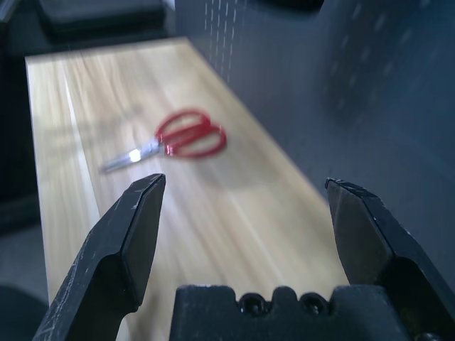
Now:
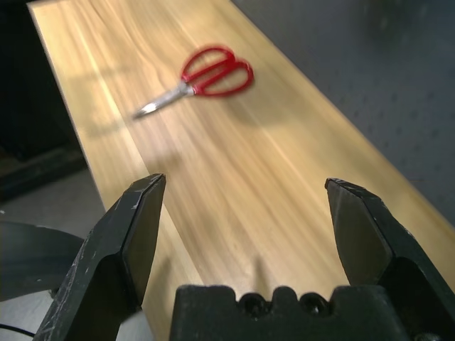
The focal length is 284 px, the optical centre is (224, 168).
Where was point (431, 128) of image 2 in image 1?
[390, 205]
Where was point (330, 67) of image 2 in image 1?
[298, 138]
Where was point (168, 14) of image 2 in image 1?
[154, 79]
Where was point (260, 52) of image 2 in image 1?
[236, 119]
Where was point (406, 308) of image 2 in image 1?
on the gripper
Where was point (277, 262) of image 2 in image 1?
out of view
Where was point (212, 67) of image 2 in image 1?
[188, 129]
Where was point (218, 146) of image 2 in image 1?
[181, 208]
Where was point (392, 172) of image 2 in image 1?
hidden
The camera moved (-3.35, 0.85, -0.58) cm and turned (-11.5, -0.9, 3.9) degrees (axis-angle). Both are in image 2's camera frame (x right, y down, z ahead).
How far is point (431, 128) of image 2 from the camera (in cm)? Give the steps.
Match in image 1: (390, 205)
Lens distortion: small
With the camera's turn undone = (390, 205) rotated by (11.5, 0.9, -3.9) degrees = (396, 136)
Shift in x = 396 − 431 = -35 px
Pixels from centre = 396 − 224 = 172 px
Depth = (focal length × move right − pixels from centre × move ahead) ÷ shift = (284 × (-3.35) − 172 × (-0.58)) ÷ (-35) = (-951.4 − (-99.76)) ÷ (-35) = -851.64 ÷ (-35) = 24.3 cm
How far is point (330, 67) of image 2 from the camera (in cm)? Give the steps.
Match in image 1: (298, 138)
Lens distortion: small
With the camera's turn undone = (298, 138) rotated by (11.5, 0.9, -3.9) degrees = (302, 73)
Shift in x = 302 − 330 = -28 px
Pixels from centre = 302 − 224 = 78 px
Depth = (focal length × move right − pixels from centre × move ahead) ÷ shift = (284 × (-3.35) − 78 × (-0.58)) ÷ (-28) = (-951.4 − (-45.24)) ÷ (-28) = -906.16 ÷ (-28) = 32.4 cm
